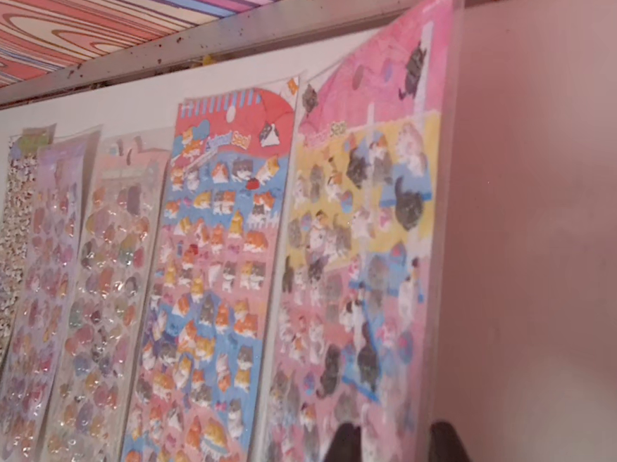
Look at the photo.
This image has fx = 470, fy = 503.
Query: which one closer to camera, the surface at (134, 122) or the surface at (273, 292)?
Result: the surface at (273, 292)
Query: What depth would a depth sensor at the camera report for the surface at (150, 364) in cm?
Result: 25.7 cm
Query: Has the surface at (556, 155) got more than 5 cm of space between it and the camera? Write 1 for yes and 0 for no.
Result: 1
Query: Estimate depth: the surface at (84, 347). Use cm.
Result: 32.0 cm
